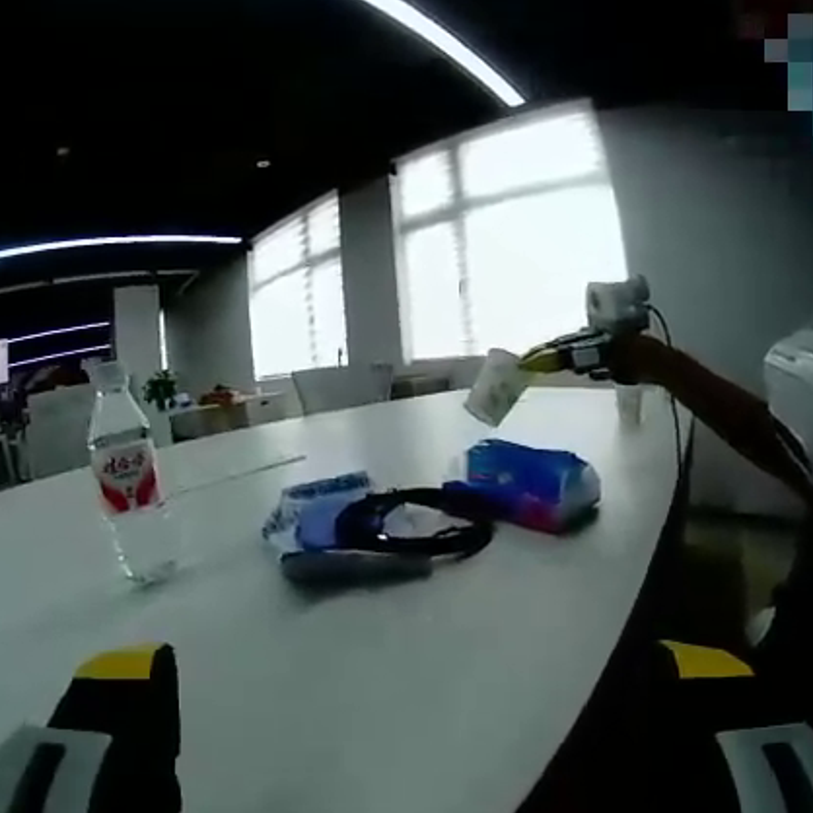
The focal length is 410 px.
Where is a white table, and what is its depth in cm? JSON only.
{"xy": [296, 705], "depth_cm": 15.9}
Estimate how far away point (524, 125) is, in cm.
213.4
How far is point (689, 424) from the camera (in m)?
0.81
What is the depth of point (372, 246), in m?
3.11
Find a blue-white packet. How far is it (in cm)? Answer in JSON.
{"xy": [310, 516], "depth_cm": 37.2}
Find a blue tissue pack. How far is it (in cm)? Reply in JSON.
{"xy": [531, 483], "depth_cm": 35.8}
